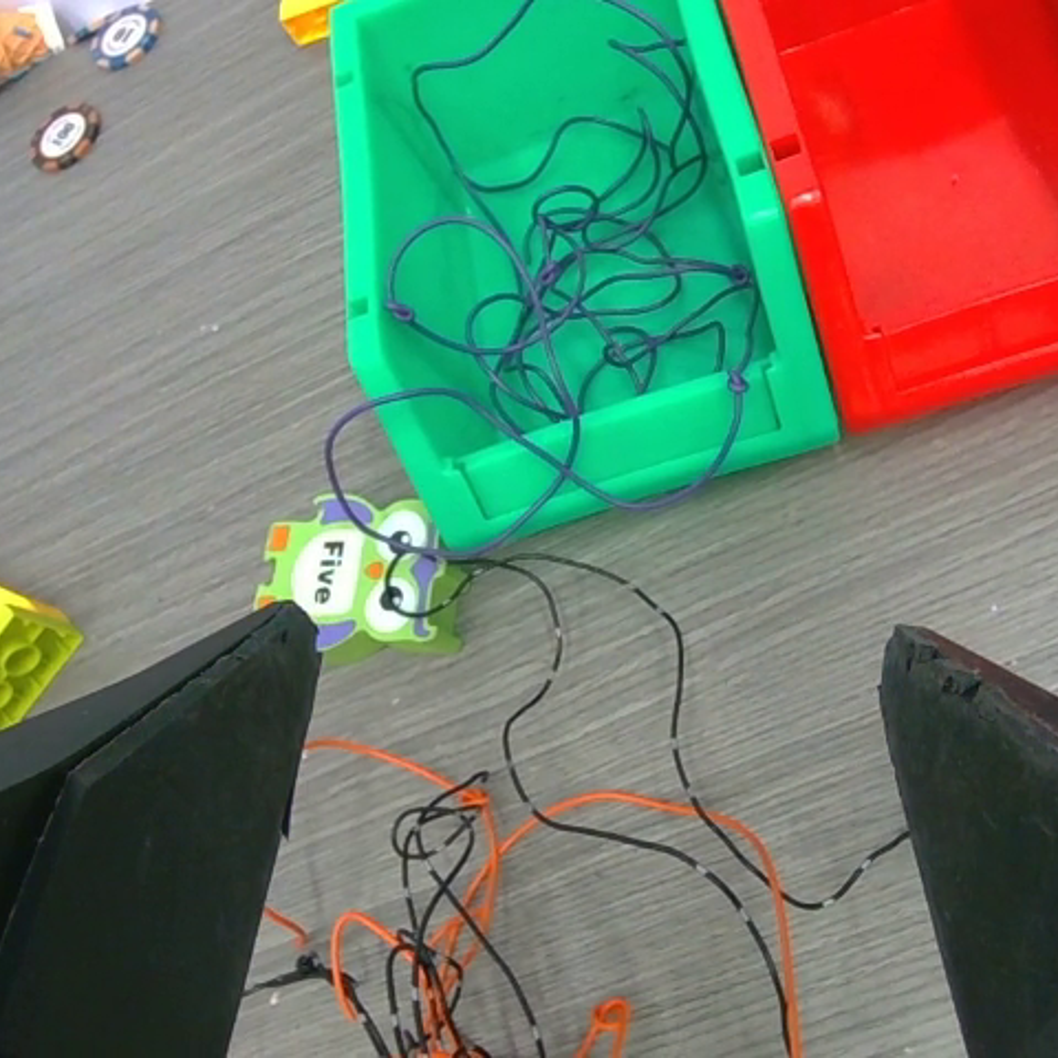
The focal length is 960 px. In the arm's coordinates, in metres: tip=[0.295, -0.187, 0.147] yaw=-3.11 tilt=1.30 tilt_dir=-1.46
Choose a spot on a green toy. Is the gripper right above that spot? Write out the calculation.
Green toy: at (327, 560)
Where the gripper would land: (740, 782)
Gap right in the image ≈ -0.129 m
Gap up in the image ≈ 0.075 m
Image right, in the arm's axes = (cos(yaw), sin(yaw)) = (cos(-3.11), sin(-3.11)) = (-1.000, -0.032)
Image up, in the arm's axes = (-sin(yaw), cos(yaw)) = (0.032, -1.000)
Move = gap right × image right + gap up × image up = -0.129 × (-1.000, -0.032) + 0.075 × (0.032, -1.000) = (0.131, -0.071) m
Goal = tip + move = (0.295, -0.187) + (0.131, -0.071) = (0.426, -0.258) m
Distance to move = √(0.131² + (-0.071)²) = 0.149 m
Lined up (within 0.02 m)? 0.149 ≥ 0.02, so no
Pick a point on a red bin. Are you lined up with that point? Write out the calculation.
Red bin: at (1041, 153)
Where the gripper would land: (740, 782)
Gap right in the image ≈ 0.111 m
Gap up in the image ≈ 0.192 m
Image right, in the arm's axes = (cos(yaw), sin(yaw)) = (cos(-3.11), sin(-3.11)) = (-1.000, -0.032)
Image up, in the arm's axes = (-sin(yaw), cos(yaw)) = (0.032, -1.000)
Move = gap right × image right + gap up × image up = 0.111 × (-1.000, -0.032) + 0.192 × (0.032, -1.000) = (-0.105, -0.196) m
Goal = tip + move = (0.295, -0.187) + (-0.105, -0.196) = (0.190, -0.383) m
Distance to move = √((-0.105)² + (-0.196)²) = 0.222 m
Lined up (within 0.02 m)? 0.222 ≥ 0.02, so no
